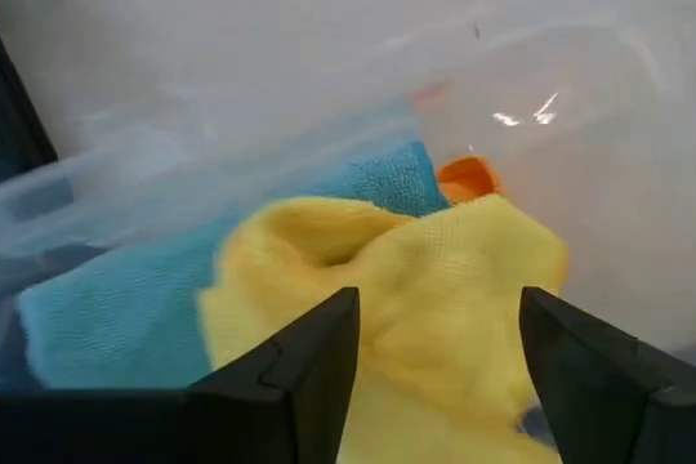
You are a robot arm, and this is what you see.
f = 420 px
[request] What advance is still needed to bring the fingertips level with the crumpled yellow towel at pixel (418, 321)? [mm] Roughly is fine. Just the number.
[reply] 24
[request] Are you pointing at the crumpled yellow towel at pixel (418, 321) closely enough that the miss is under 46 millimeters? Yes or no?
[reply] Yes
